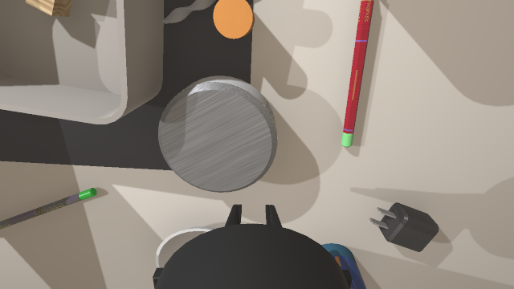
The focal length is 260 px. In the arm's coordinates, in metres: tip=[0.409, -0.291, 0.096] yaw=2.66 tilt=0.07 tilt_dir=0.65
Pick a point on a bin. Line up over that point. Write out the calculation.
Bin: at (81, 59)
Going straight down, the gripper lands at: (256, 166)
Offset right in the picture ≈ -0.130 m
Offset up in the picture ≈ 0.088 m
Picture right, in the arm's axes = (cos(yaw), sin(yaw)) = (cos(2.66), sin(2.66)) = (-0.886, 0.463)
Picture up, in the arm's axes = (-sin(yaw), cos(yaw)) = (-0.463, -0.886)
Move = offset right × picture right + offset up × picture up = -0.130 × (-0.886, 0.463) + 0.088 × (-0.463, -0.886) = (0.074, -0.138) m
New position = tip + move = (0.409, -0.291) + (0.074, -0.138) = (0.483, -0.429) m
Distance to move = √(0.074² + (-0.138)²) = 0.157 m
Already lined up (within 0.02 m)? 0.157 ≥ 0.02, so no
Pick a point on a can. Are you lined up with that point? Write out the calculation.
Can: at (218, 134)
Going straight down, the gripper lands at: (256, 166)
Offset right in the picture ≈ -0.025 m
Offset up in the picture ≈ 0.044 m
Picture right, in the arm's axes = (cos(yaw), sin(yaw)) = (cos(2.66), sin(2.66)) = (-0.886, 0.463)
Picture up, in the arm's axes = (-sin(yaw), cos(yaw)) = (-0.463, -0.886)
Move = offset right × picture right + offset up × picture up = -0.025 × (-0.886, 0.463) + 0.044 × (-0.463, -0.886) = (0.002, -0.051) m
New position = tip + move = (0.409, -0.291) + (0.002, -0.051) = (0.411, -0.342) m
Distance to move = √(0.002² + (-0.051)²) = 0.051 m
Lined up (within 0.02 m)? 0.051 ≥ 0.02, so no
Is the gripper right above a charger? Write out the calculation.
Charger: at (406, 226)
Going straight down, the gripper lands at: (256, 166)
Offset right in the picture ≈ 0.129 m
Offset up in the picture ≈ -0.040 m
Picture right, in the arm's axes = (cos(yaw), sin(yaw)) = (cos(2.66), sin(2.66)) = (-0.886, 0.463)
Picture up, in the arm's axes = (-sin(yaw), cos(yaw)) = (-0.463, -0.886)
Move = offset right × picture right + offset up × picture up = 0.129 × (-0.886, 0.463) + (-0.040) × (-0.463, -0.886) = (-0.096, 0.095) m
New position = tip + move = (0.409, -0.291) + (-0.096, 0.095) = (0.313, -0.196) m
Distance to move = √((-0.096)² + 0.095²) = 0.135 m
Lined up (within 0.02 m)? 0.135 ≥ 0.02, so no
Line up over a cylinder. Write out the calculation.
Cylinder: at (234, 18)
Going straight down, the gripper lands at: (256, 166)
Offset right in the picture ≈ -0.013 m
Offset up in the picture ≈ 0.116 m
Picture right, in the arm's axes = (cos(yaw), sin(yaw)) = (cos(2.66), sin(2.66)) = (-0.886, 0.463)
Picture up, in the arm's axes = (-sin(yaw), cos(yaw)) = (-0.463, -0.886)
Move = offset right × picture right + offset up × picture up = -0.013 × (-0.886, 0.463) + 0.116 × (-0.463, -0.886) = (-0.042, -0.109) m
New position = tip + move = (0.409, -0.291) + (-0.042, -0.109) = (0.367, -0.400) m
Distance to move = √((-0.042)² + (-0.109)²) = 0.117 m
Already lined up (within 0.02 m)? 0.117 ≥ 0.02, so no
